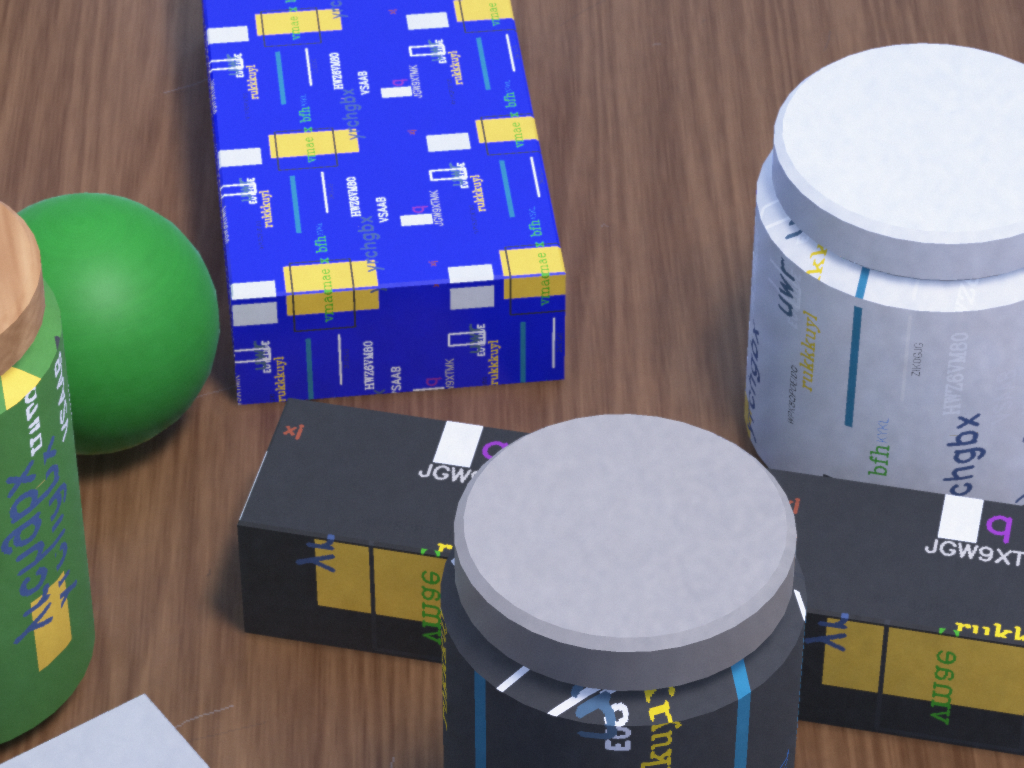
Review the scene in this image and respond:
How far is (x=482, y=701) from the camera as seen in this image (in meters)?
0.73

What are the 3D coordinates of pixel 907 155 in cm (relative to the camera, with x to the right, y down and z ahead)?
(9.5, -5.5, 86.5)

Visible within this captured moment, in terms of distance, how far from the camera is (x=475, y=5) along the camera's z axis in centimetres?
101.4

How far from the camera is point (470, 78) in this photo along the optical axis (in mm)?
988

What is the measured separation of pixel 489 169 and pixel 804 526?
0.16 m

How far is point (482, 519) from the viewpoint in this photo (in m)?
0.73

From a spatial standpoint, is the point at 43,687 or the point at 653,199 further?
the point at 653,199

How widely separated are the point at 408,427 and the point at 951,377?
133mm

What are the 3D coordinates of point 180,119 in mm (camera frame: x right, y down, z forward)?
(-96, -76, 1036)

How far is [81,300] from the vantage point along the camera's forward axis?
88.4 cm

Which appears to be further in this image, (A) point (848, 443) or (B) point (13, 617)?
(A) point (848, 443)

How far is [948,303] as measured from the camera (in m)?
0.85

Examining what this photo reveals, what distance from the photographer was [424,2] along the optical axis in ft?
3.33

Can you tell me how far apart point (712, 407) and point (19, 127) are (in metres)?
0.23

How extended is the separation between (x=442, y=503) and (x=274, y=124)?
15.7 centimetres

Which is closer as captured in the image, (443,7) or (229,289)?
(229,289)

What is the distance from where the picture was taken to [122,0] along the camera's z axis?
1081 mm
